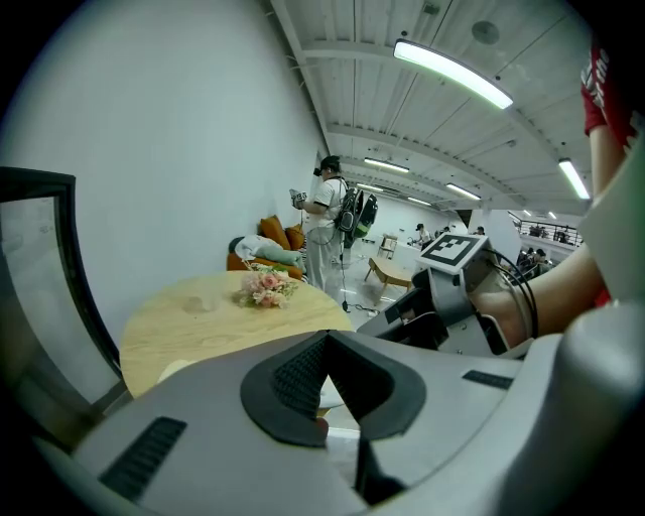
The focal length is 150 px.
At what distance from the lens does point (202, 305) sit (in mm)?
329

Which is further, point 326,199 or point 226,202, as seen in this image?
point 326,199

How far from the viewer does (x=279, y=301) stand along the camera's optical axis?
1.343 feet

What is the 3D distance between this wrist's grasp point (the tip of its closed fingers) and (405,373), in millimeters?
64

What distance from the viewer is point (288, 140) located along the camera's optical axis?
5.586 feet

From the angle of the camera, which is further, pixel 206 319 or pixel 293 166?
pixel 293 166

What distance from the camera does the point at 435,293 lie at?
0.112 metres

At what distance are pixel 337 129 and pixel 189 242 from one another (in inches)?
132.71

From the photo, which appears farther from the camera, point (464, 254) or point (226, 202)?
point (226, 202)

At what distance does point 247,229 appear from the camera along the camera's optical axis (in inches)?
55.18

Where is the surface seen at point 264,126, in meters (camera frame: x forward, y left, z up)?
(1.149, 0.585, 1.241)

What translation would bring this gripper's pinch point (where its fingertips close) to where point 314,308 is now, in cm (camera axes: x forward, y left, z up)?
(33.5, 4.0, -10.9)

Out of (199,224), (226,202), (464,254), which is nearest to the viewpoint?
(464,254)

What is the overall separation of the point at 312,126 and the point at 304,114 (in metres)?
0.523

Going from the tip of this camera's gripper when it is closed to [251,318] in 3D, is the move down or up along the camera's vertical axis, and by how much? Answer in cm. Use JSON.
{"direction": "down", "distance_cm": 10.7}

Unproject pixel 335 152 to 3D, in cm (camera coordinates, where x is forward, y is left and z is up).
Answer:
(391.2, -27.9, 296.4)

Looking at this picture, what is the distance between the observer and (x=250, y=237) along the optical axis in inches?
51.14

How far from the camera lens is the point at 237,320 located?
1.058 ft

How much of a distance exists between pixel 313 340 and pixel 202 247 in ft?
3.823

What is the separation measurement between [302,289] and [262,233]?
4.377 feet

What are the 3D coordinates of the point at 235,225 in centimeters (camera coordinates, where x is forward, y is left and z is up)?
(120.4, 78.4, 26.1)

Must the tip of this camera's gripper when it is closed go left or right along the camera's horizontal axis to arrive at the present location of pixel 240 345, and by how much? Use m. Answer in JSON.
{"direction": "left", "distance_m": 0.182}

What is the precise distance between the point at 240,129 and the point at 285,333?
140.6 centimetres

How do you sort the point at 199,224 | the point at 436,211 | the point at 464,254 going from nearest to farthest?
the point at 464,254, the point at 199,224, the point at 436,211

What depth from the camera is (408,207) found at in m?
4.363

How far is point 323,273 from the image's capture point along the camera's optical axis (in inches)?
58.32

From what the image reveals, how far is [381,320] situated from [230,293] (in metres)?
0.435
